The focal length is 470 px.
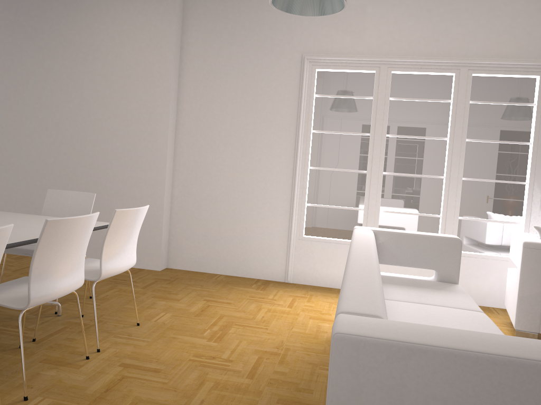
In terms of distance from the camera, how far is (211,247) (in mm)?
5398

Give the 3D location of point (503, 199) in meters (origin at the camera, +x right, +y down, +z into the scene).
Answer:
(2.39, 0.07, 4.81)

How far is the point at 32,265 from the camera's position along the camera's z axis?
2376 mm

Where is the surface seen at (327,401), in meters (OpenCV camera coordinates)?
(0.15, 0.55, 1.24)

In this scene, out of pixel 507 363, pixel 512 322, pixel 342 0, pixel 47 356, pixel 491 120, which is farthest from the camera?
pixel 491 120

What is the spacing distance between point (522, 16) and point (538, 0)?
0.69 ft

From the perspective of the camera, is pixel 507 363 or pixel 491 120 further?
pixel 491 120

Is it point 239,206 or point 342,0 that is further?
point 239,206

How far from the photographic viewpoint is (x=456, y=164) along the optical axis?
4.84 meters

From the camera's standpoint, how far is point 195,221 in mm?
5425

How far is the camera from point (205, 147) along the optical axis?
17.6 feet

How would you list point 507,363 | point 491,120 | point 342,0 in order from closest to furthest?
point 507,363 < point 342,0 < point 491,120

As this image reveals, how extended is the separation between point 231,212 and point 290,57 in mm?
1845

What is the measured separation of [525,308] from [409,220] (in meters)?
1.55

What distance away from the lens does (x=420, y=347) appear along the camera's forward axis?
1.18 meters

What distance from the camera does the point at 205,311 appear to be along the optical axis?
4004mm

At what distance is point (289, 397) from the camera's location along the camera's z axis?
8.52 ft

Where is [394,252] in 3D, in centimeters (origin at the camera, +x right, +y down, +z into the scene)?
(94, 46, 355)

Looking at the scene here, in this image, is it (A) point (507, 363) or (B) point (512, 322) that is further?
(B) point (512, 322)

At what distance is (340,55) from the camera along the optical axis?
197 inches

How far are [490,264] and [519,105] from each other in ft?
5.41

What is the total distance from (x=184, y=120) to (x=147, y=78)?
609 millimetres

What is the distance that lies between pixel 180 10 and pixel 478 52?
10.7ft
